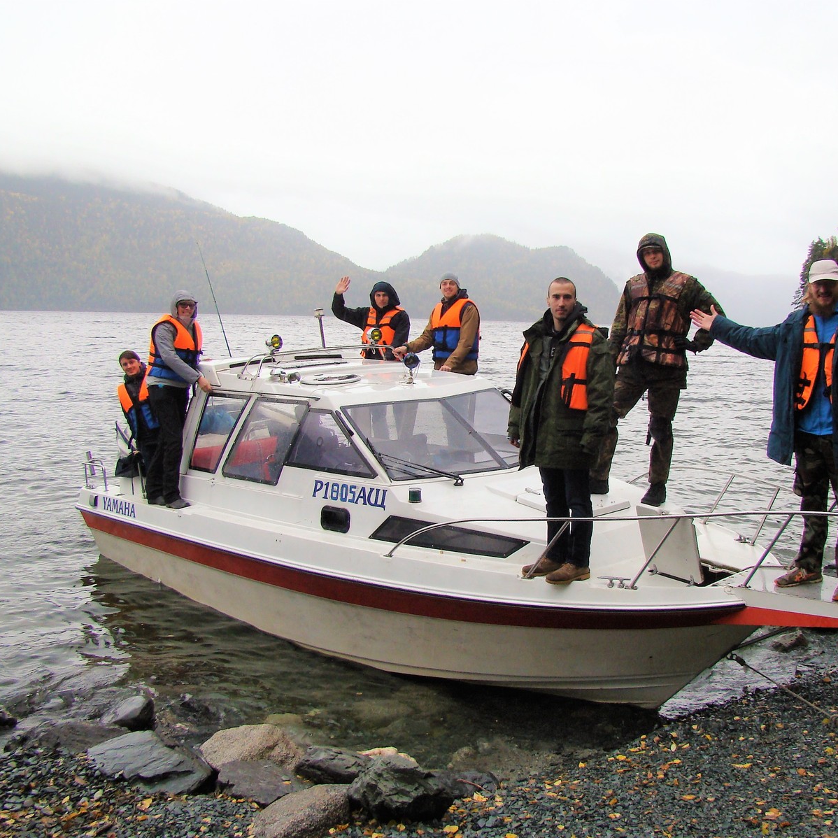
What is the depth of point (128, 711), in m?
5.637
